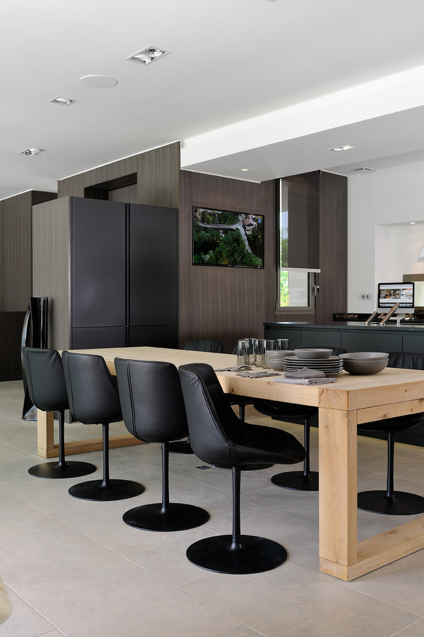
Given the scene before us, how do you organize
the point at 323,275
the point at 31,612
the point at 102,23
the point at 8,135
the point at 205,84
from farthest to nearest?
the point at 323,275 → the point at 8,135 → the point at 205,84 → the point at 102,23 → the point at 31,612

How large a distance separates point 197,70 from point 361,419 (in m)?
3.18

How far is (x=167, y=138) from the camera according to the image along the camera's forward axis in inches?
255

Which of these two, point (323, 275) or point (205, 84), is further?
point (323, 275)

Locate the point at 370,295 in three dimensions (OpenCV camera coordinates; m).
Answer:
(2.17, -0.32, 8.40)

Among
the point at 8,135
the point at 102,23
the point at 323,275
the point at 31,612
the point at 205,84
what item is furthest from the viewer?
the point at 323,275

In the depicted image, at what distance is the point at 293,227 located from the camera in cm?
776

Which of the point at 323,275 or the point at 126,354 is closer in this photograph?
the point at 126,354

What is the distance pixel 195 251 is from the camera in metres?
6.76

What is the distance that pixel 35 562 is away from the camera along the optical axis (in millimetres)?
2711

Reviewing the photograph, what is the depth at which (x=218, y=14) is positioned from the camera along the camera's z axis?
3.75 metres

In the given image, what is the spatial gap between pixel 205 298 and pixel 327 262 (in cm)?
221

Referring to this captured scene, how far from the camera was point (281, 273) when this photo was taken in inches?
304

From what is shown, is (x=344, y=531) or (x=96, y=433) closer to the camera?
(x=344, y=531)

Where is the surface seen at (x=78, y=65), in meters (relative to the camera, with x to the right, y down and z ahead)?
(-0.99, -1.87, 4.54)

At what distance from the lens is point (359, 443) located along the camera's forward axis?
16.7ft

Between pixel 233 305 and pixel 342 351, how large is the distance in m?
3.01

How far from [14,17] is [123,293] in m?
2.93

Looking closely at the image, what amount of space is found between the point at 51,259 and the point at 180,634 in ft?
15.2

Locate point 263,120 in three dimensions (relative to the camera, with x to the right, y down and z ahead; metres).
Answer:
(0.49, -1.85, 5.75)

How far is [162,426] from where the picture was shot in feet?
10.0

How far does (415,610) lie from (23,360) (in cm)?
304

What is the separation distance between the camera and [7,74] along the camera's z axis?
475 centimetres
